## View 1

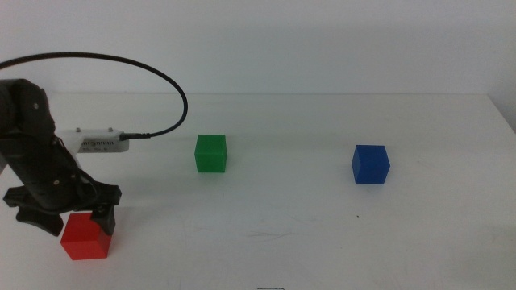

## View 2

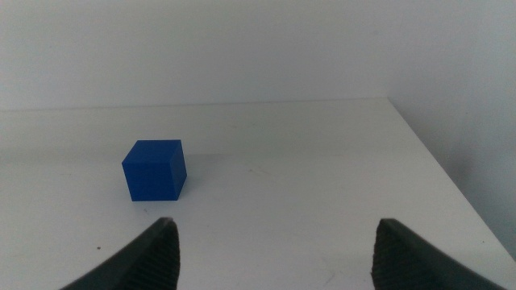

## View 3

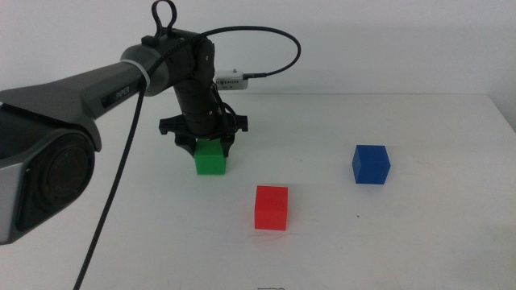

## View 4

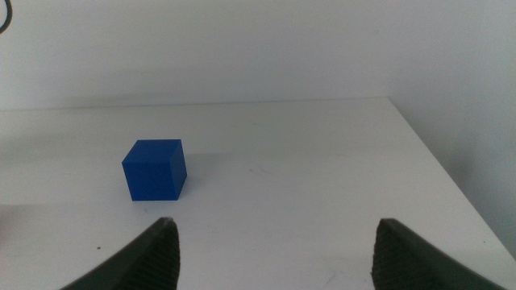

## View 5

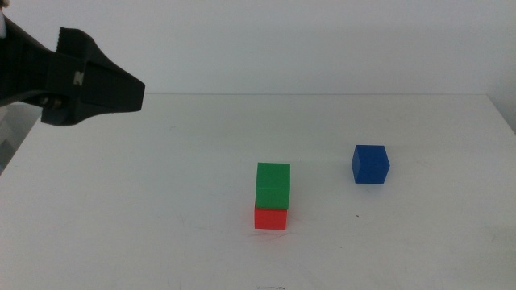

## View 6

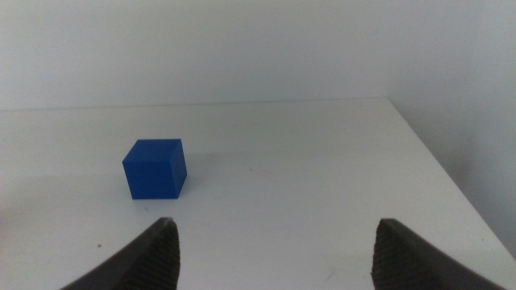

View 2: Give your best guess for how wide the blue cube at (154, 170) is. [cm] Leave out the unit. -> 7.1
